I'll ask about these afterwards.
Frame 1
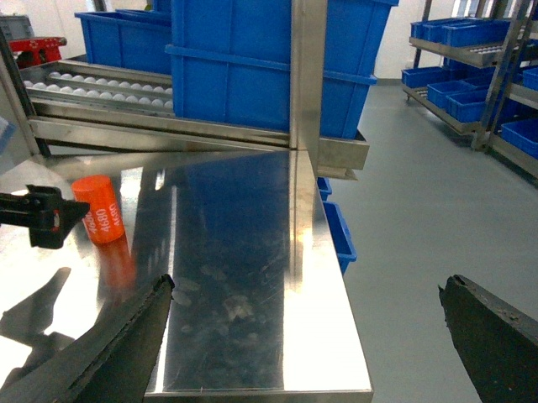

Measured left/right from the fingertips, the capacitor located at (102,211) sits 24 centimeters left.
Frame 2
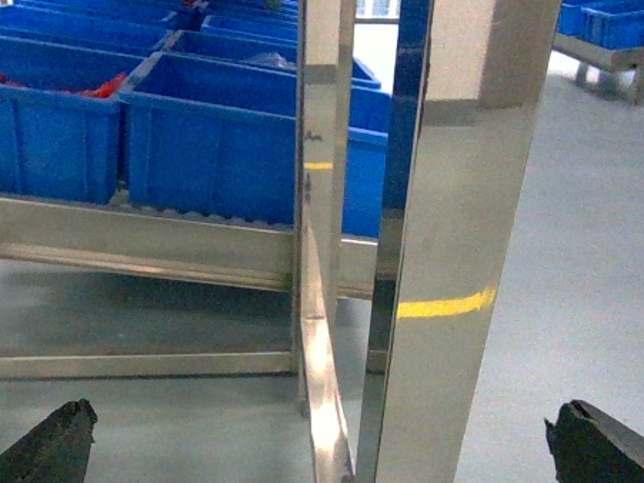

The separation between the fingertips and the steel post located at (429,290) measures 13 centimeters.
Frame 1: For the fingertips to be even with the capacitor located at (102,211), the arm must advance 30 centimeters.
